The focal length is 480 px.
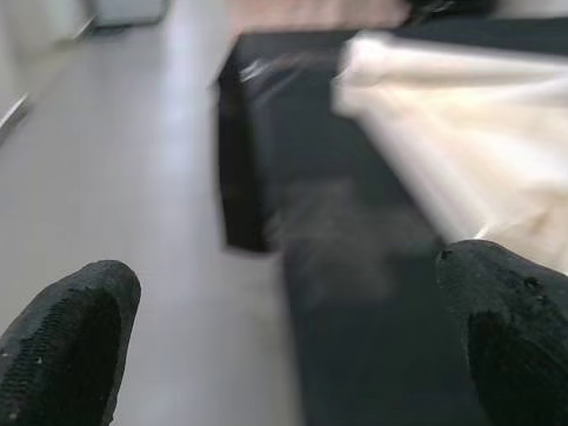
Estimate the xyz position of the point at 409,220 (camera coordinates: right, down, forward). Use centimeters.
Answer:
(9.3, 0.6, 36.1)

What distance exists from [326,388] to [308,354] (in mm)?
25

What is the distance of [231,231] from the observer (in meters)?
1.110

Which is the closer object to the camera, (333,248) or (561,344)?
(561,344)

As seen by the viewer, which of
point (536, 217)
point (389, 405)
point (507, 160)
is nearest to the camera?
point (389, 405)

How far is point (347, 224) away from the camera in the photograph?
35.8 cm

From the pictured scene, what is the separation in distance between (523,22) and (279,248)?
786mm

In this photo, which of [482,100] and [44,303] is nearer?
[44,303]

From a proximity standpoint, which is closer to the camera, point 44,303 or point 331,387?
point 44,303

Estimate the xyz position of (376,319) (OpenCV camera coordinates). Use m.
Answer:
(0.053, 0.061, 0.277)

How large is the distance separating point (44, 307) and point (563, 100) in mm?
508

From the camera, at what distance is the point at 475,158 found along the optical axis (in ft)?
1.299

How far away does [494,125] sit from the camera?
0.463m

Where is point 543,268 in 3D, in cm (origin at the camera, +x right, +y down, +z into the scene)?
(4.4, 1.0, 8.3)

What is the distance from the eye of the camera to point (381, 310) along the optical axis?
0.284 meters

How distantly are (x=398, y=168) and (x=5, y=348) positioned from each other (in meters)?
0.391

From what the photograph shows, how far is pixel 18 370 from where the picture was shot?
0.061 metres

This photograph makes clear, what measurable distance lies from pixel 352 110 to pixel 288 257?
25.6 cm

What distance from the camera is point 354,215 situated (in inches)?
14.45

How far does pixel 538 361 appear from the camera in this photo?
6.9cm

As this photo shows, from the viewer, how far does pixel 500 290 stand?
8.0 centimetres

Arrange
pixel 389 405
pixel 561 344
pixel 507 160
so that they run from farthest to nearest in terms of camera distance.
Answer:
pixel 507 160 → pixel 389 405 → pixel 561 344

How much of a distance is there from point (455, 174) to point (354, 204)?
0.077 metres
